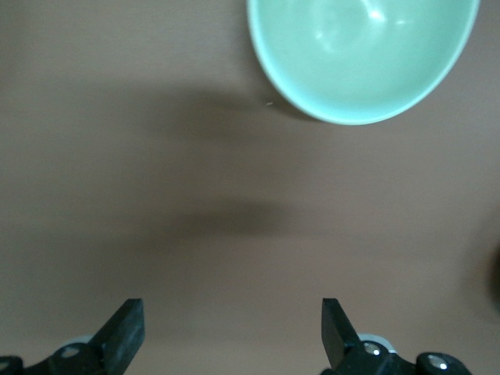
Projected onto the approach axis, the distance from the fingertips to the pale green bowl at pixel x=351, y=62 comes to 6.3 cm.
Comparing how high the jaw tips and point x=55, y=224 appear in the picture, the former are lower.
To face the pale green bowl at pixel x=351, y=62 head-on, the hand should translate 8.1 cm right and 14.9 cm up.
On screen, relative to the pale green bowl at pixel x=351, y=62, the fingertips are lower.
